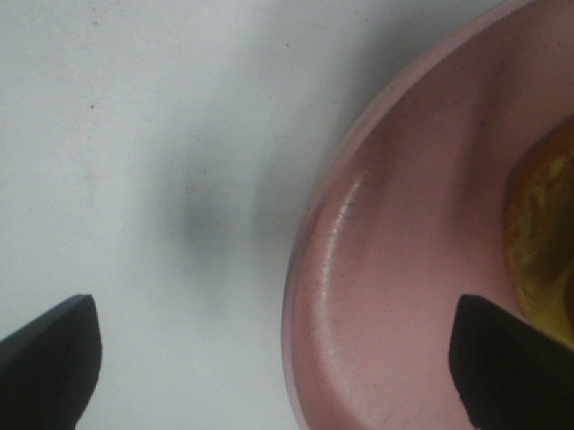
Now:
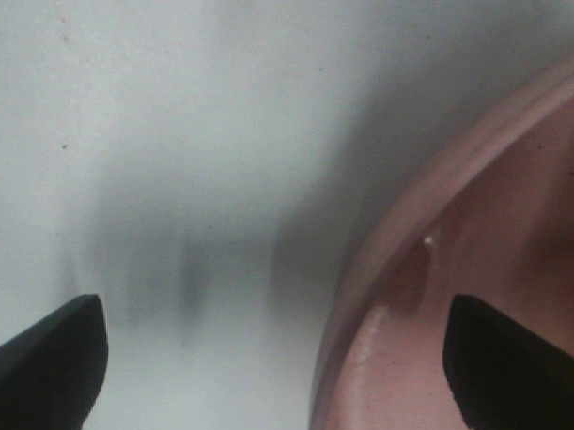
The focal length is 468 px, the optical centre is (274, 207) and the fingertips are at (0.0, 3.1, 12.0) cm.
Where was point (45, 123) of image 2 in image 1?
[77, 88]
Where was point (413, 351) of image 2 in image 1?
[368, 272]
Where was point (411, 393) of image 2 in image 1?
[368, 310]
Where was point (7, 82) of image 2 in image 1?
[49, 56]
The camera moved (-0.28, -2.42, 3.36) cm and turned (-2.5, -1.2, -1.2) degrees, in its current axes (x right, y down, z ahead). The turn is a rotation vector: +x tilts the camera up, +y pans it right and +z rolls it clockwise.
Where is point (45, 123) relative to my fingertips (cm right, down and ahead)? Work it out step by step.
In image 1: (77, 88)
Lens distortion: small
Without the rotation = (77, 88) rotated by (2.5, 1.2, 1.2) degrees = (89, 63)
Disparity in y = 63 - 123 = -60 px
Pixels from centre = 63 - 207 = -144 px
Depth = (focal length · move down - pixels from centre · move ahead) / disparity = (468 · (-2.42) - (-144) · 3.36) / (-60) = (-1132.56 - (-483.84)) / (-60) = -648.72 / (-60) = 10.8 cm
Right of the camera = (x - centre x) · depth / focal length = (45 - 274) · 10.8 / 468 = -5.3 cm
Down from the camera = (y - centre y) · depth / focal length = (123 - 207) · 10.8 / 468 = -1.9 cm
Offset = (right, down, depth) - fingertips = (-5.3, -1.9, 10.8) - (0.0, 3.1, 12.0) = (-5.3, -5.0, -1.2) cm
Between the fingers? no
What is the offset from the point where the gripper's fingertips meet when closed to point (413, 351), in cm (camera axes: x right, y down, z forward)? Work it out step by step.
In image 1: (368, 272)
Lens distortion: small
Without the rotation = (368, 272) rotated by (2.5, 1.2, 1.2) degrees = (377, 254)
Disparity in y = 254 - 351 = -97 px
Pixels from centre = 254 - 207 = 47 px
Depth = (focal length · move down - pixels from centre · move ahead) / disparity = (468 · (-2.42) - 47 · 3.36) / (-97) = (-1132.56 - 157.92) / (-97) = -1290.48 / (-97) = 13.3 cm
Right of the camera = (x - centre x) · depth / focal length = (413 - 274) · 13.3 / 468 = 4.0 cm
Down from the camera = (y - centre y) · depth / focal length = (351 - 207) · 13.3 / 468 = 4.1 cm
Offset = (right, down, depth) - fingertips = (4.0, 4.1, 13.3) - (0.0, 3.1, 12.0) = (4.0, 1.0, 1.3) cm
Between the fingers? maybe
